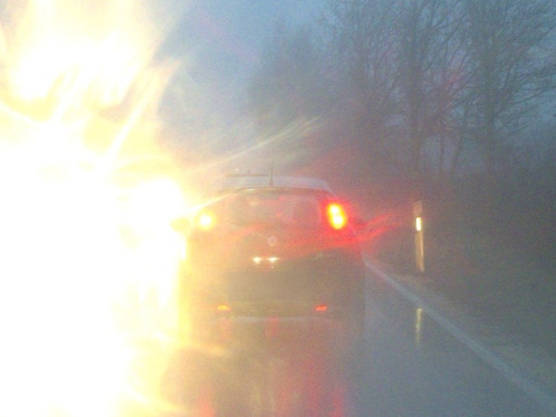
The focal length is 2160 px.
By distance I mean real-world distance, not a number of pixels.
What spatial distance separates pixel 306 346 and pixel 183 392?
1.11m

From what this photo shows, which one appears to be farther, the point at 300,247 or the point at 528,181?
the point at 528,181

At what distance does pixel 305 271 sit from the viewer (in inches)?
713

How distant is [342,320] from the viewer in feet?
59.7

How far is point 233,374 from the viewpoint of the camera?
18.1m

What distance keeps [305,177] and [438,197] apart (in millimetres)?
13612

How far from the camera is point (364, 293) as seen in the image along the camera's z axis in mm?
18256

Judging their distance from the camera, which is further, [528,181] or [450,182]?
[528,181]

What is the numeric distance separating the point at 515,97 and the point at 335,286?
32821 millimetres

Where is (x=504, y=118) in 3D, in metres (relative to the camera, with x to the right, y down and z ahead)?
(5.29, -2.09, 50.54)

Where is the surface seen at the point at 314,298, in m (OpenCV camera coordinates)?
(0.30, 0.75, 18.13)

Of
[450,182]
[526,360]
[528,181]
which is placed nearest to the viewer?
[526,360]

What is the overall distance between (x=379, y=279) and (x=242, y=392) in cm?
150

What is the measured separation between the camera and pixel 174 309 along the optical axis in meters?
18.2

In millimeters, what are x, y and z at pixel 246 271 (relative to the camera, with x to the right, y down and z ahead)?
(-262, 527, 18090)

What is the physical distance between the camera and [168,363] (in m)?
18.2

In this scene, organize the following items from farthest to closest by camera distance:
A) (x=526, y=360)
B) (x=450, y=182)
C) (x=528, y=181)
1. (x=528, y=181)
2. (x=450, y=182)
3. (x=526, y=360)

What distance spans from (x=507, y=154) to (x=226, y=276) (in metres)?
33.1

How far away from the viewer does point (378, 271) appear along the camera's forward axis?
711 inches

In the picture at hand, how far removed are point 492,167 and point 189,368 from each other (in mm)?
33092

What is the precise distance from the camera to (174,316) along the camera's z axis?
18.2 m

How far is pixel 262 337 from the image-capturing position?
18.1 m
